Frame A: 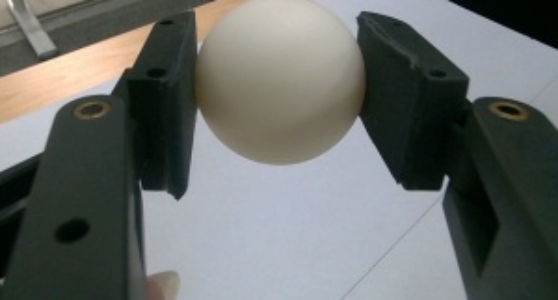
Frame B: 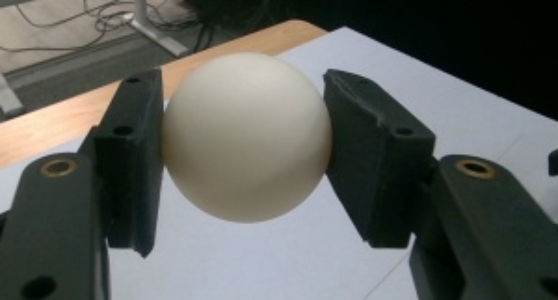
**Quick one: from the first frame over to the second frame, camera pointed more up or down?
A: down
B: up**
B

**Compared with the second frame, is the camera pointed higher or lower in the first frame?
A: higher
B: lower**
B

